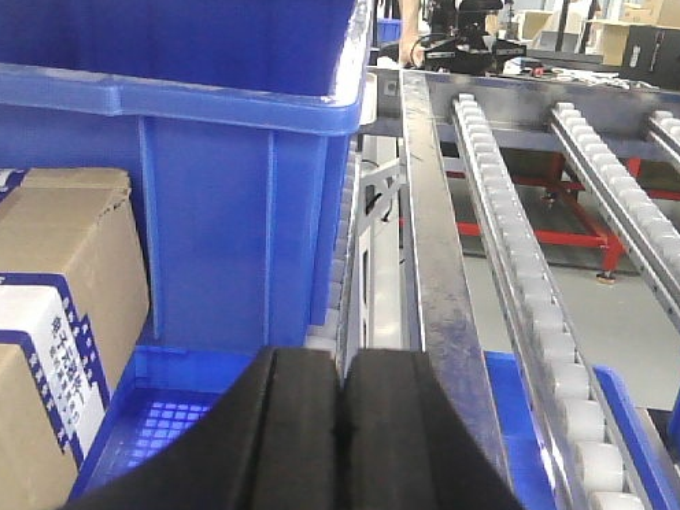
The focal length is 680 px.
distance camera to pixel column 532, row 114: 38 in
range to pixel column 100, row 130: 13 in
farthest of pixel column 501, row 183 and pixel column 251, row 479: pixel column 501, row 183
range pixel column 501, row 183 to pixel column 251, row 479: 28 in
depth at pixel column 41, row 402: 12 in
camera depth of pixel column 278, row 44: 30 in
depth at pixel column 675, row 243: 26 in
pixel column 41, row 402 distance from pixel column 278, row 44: 22 in
